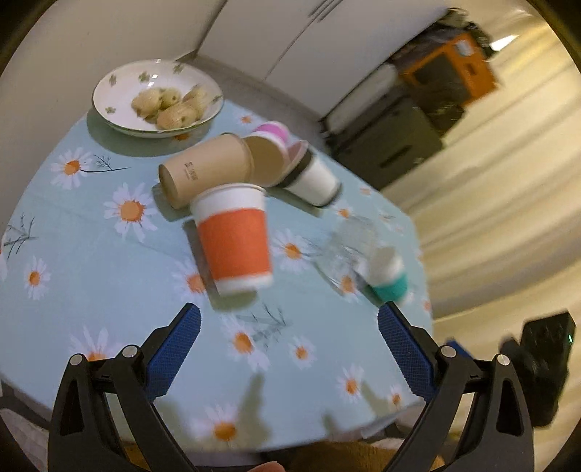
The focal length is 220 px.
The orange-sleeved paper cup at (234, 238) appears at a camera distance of 7 inches.
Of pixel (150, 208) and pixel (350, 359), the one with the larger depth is pixel (350, 359).
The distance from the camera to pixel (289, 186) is 12 inches.
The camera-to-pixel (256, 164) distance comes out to 10 inches.
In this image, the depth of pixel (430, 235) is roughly 40 inches.
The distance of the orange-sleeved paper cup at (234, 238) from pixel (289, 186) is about 6 inches.
